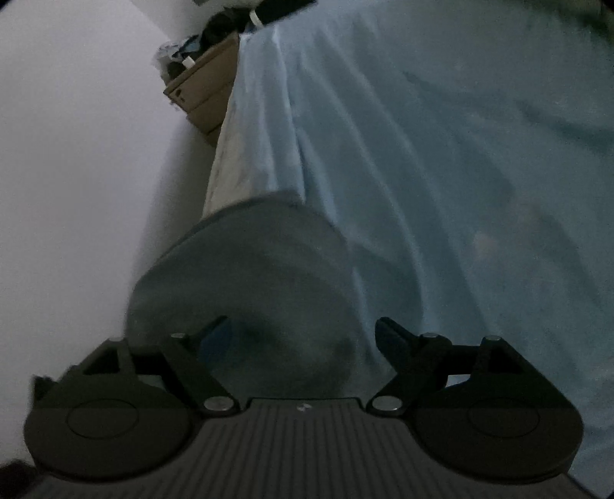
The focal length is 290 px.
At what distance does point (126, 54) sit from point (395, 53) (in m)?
1.105

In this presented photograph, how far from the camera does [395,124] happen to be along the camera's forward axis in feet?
1.204

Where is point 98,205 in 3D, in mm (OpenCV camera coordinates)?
(-622, -151, 674)

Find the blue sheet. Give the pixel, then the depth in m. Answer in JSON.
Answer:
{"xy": [441, 154], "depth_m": 0.313}

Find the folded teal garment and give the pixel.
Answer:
[250, 276]

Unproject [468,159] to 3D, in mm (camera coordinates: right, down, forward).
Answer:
(191, -115, 292)

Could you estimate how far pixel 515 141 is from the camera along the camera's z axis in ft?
0.877

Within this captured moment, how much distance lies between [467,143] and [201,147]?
122.5 centimetres

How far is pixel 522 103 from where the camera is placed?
278 millimetres

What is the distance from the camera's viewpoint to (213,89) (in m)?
1.045

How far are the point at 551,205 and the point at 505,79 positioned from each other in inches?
9.66

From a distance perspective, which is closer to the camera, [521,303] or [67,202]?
[521,303]

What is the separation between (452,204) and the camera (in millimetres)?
282

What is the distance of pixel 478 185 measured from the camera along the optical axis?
0.898 feet

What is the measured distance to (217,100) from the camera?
109.6 cm

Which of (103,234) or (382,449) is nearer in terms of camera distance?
(382,449)

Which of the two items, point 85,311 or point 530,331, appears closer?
point 530,331

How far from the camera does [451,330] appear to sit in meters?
0.232

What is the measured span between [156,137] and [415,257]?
1091mm
